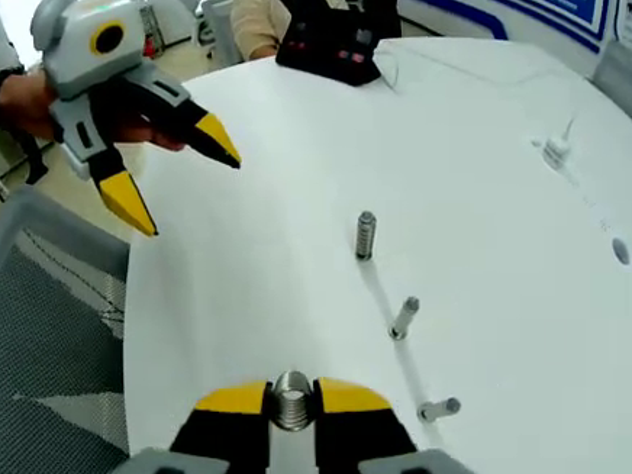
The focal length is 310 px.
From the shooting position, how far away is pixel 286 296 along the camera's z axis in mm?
265

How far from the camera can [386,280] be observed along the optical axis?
0.267 meters

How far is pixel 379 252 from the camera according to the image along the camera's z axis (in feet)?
0.934

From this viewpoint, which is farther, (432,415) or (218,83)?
(218,83)

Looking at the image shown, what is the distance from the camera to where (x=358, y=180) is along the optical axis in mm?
343

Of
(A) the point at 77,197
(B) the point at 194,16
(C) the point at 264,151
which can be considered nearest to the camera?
(C) the point at 264,151

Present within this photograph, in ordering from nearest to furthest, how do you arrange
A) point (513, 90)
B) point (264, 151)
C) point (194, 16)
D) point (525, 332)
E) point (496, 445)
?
point (496, 445) < point (525, 332) < point (264, 151) < point (513, 90) < point (194, 16)

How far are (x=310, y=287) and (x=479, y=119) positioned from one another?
37.7cm

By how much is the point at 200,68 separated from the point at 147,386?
315.1cm

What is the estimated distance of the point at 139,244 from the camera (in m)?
0.316

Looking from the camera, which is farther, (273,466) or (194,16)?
(194,16)

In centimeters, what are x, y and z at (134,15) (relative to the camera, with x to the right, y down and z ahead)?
(-11.9, -15.1, 13.7)

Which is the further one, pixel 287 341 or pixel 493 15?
pixel 493 15

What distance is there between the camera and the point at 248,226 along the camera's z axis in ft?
1.040

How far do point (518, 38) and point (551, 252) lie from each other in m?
2.502

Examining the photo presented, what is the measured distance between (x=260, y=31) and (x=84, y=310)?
2.910ft

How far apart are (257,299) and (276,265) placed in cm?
3.7

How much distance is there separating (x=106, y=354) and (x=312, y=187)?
31.6cm

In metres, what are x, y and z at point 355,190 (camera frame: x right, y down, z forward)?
(0.045, -0.051, 0.334)

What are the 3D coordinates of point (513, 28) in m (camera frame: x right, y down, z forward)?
(1.621, -1.647, 1.612)

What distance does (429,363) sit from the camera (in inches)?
8.63

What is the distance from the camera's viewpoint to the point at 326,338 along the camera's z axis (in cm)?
24.0

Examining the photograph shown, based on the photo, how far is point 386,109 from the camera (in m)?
0.432
